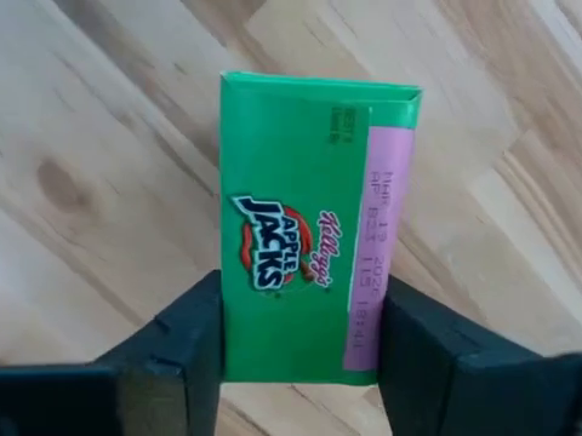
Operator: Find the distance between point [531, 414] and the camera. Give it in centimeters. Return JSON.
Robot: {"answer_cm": 4.9}
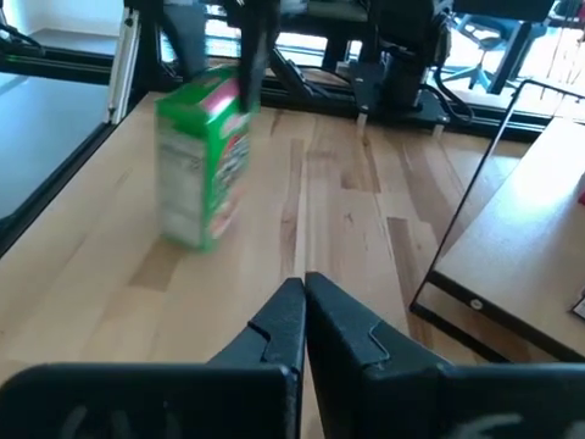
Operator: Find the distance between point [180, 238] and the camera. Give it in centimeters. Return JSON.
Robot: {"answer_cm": 31.9}
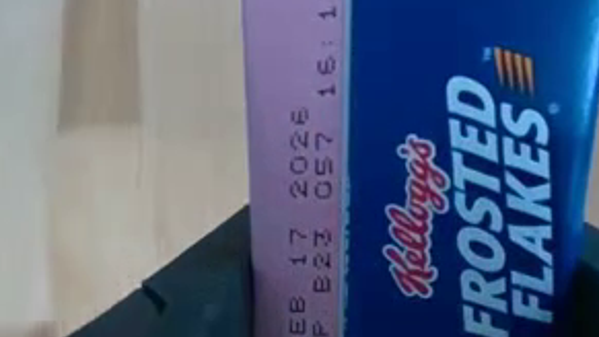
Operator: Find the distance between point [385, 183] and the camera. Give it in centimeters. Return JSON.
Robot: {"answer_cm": 7.8}
